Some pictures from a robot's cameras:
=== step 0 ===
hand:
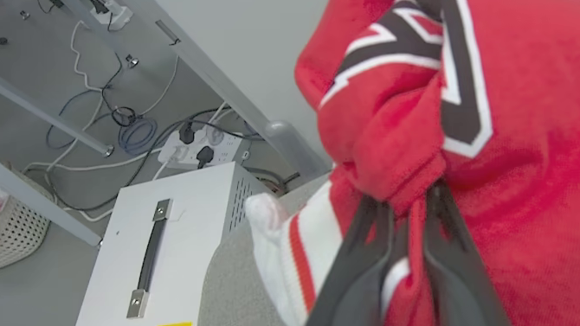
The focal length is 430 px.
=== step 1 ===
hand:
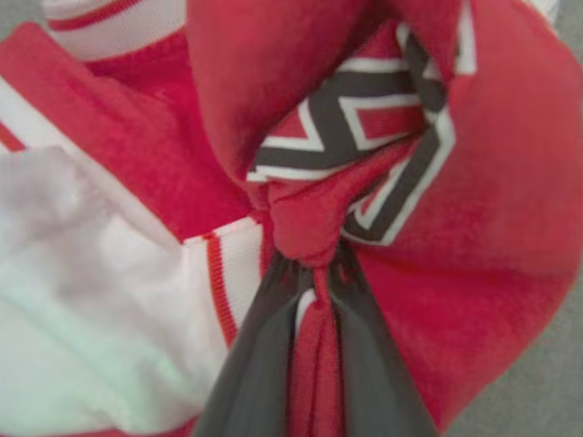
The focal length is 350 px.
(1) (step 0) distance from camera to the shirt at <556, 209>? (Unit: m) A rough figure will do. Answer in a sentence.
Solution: The shirt at <556, 209> sits about 0.09m away.
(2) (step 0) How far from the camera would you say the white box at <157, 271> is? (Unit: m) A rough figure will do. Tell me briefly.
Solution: Estimated at 0.73m.
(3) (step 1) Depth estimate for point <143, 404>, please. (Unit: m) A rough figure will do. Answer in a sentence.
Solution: The depth is 0.09m.
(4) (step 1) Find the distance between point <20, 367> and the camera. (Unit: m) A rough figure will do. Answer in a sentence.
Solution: It's 0.10m away.
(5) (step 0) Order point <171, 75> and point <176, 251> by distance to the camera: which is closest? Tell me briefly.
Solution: Closer: point <176, 251>
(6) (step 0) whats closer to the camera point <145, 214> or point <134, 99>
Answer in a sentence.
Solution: The nearer one is point <145, 214>.
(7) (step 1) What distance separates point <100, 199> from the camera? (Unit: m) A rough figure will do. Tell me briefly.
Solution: Roughly 0.10m from the viewpoint.
